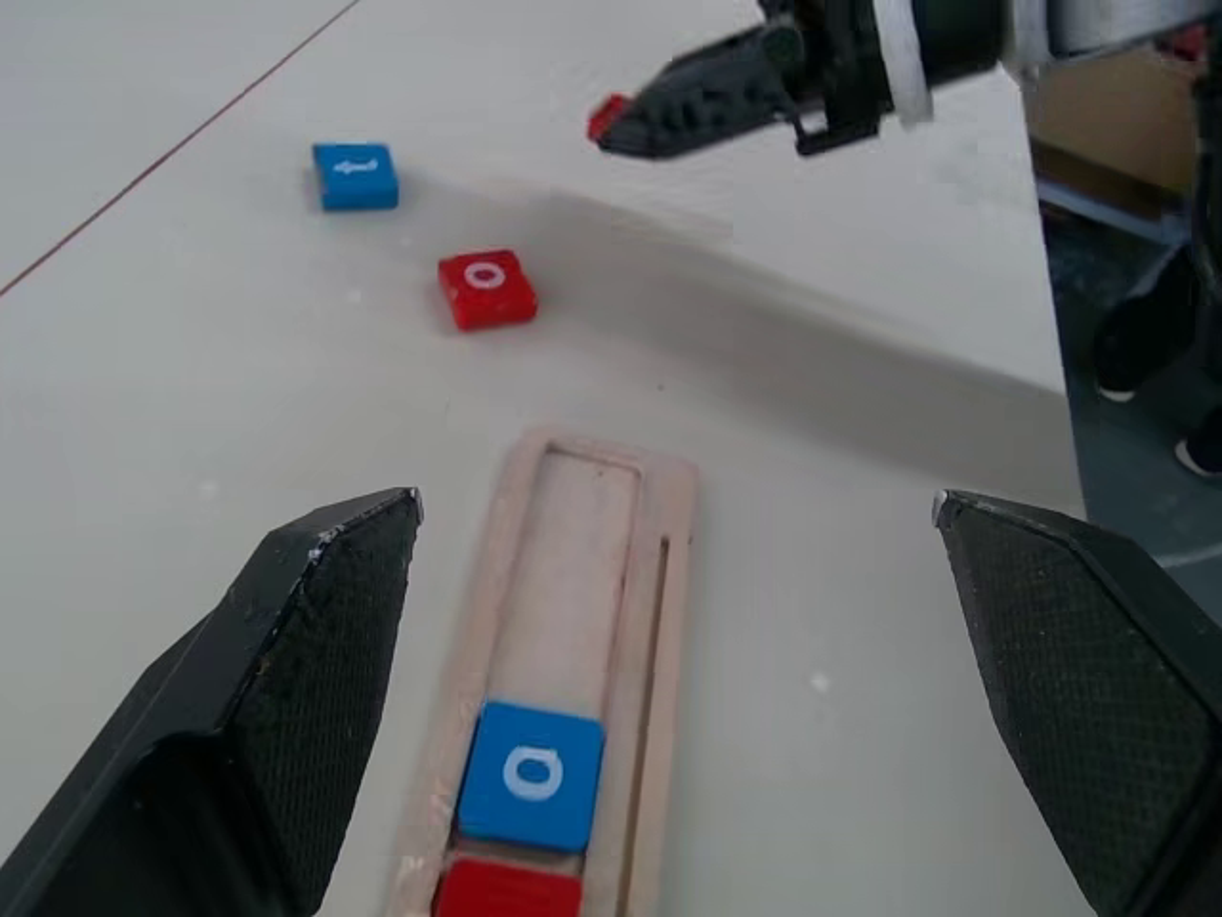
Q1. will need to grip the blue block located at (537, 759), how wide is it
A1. about 3.1 cm

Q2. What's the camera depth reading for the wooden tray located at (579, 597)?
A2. about 20.9 cm

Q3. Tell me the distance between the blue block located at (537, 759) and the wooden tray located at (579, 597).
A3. about 4.5 cm

